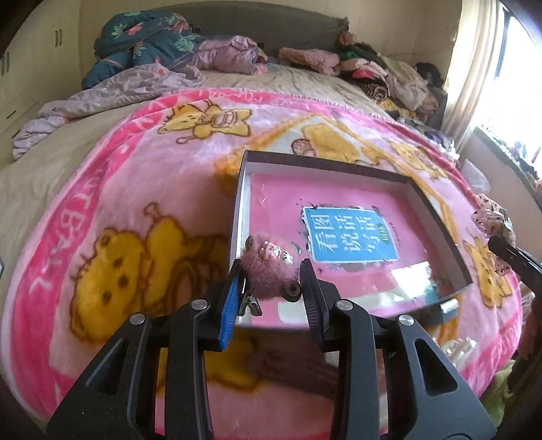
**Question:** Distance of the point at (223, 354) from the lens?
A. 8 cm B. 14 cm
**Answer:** B

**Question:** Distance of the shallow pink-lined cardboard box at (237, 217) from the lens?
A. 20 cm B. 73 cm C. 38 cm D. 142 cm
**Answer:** A

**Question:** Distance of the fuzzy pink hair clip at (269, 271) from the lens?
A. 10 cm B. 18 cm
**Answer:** A

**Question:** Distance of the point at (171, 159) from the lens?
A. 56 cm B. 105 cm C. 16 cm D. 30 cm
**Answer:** D

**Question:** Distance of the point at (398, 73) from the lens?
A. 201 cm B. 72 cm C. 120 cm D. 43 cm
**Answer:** C

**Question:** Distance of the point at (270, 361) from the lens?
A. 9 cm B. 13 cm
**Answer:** B

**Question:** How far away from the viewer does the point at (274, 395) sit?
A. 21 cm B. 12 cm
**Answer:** B

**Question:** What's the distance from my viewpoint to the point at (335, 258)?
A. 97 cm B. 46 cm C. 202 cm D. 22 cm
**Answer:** D

